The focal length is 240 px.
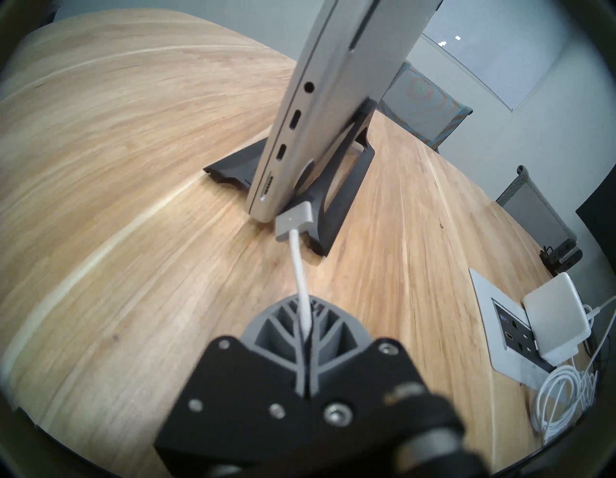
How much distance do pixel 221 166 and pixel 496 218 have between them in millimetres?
617

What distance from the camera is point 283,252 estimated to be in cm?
14.1

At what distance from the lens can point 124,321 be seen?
0.08m

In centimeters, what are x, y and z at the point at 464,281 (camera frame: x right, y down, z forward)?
(16.6, 5.0, 22.6)

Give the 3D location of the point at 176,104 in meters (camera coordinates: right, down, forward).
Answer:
(-0.112, -0.113, 0.189)

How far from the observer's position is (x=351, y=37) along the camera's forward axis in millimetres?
66

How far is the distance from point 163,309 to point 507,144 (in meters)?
2.69

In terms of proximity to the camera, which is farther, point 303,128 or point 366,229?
point 366,229

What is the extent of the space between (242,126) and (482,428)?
309 millimetres

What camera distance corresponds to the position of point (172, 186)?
0.13 meters

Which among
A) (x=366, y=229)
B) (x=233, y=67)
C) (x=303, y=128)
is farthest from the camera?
(x=233, y=67)

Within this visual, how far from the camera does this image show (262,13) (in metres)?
1.73

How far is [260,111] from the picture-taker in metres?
0.25

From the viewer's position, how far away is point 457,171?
23.79 inches

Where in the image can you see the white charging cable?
(301,276)

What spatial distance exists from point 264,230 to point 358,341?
0.298 ft

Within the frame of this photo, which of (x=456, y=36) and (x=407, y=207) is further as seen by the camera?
(x=456, y=36)

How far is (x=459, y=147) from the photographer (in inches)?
78.28
